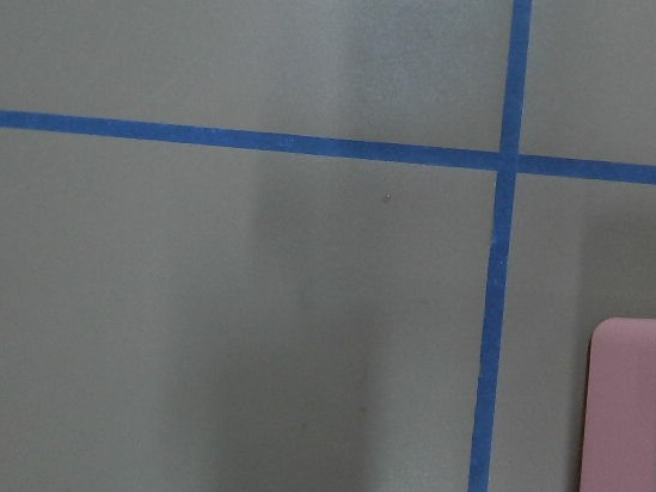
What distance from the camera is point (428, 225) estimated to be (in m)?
0.29

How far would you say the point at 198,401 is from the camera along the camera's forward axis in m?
0.30

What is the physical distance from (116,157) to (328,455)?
0.20 m

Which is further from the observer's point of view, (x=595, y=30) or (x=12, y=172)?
(x=12, y=172)

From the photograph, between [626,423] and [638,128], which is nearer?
[626,423]

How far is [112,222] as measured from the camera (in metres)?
0.31

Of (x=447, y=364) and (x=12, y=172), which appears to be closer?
(x=447, y=364)

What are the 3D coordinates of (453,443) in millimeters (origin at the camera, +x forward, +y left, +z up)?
(286, -65, -103)

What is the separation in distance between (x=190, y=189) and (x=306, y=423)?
5.56 inches

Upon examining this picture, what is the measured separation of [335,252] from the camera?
11.68 inches

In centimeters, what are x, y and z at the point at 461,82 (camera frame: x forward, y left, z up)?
(29.3, -7.2, 8.8)

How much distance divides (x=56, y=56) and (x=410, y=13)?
201 millimetres

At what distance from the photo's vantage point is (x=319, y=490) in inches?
11.51

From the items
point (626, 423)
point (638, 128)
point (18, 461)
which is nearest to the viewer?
point (626, 423)

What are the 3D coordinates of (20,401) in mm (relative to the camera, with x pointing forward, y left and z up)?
(311, 169, -86)

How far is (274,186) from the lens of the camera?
30.1 centimetres

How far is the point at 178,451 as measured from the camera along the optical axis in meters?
0.30

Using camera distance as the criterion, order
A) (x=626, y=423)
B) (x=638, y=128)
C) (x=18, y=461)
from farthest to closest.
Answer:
(x=18, y=461), (x=638, y=128), (x=626, y=423)

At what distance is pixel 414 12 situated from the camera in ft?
0.97

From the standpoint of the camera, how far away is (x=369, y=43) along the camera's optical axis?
29.9 centimetres

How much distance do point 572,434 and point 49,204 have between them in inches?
12.10

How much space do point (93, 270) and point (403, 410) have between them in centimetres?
18.5

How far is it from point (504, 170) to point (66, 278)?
246 mm
